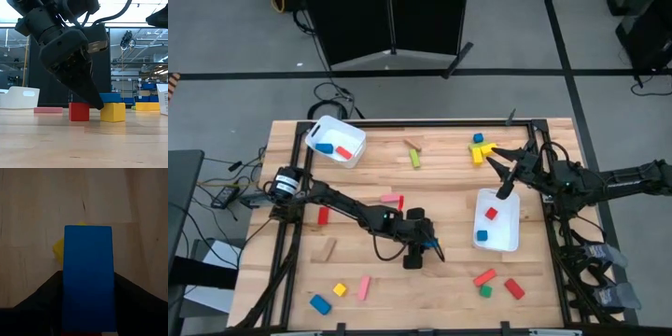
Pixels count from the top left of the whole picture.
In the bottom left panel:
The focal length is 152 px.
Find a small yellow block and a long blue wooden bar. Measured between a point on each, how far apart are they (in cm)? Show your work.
Small yellow block: at (58, 248), depth: about 12.9 cm
Long blue wooden bar: at (88, 275), depth: about 9.1 cm
Gap in the image plane: about 2.8 cm
Depth gap = 12.9 - 9.1 = 3.8 cm
Distance = sqrt(gap in the image plane^2 + depth gap^2) = sqrt(2.8^2 + 3.8^2) = 4.7 cm
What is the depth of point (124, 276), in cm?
13.5
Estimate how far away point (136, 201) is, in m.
0.155
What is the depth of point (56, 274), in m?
0.098
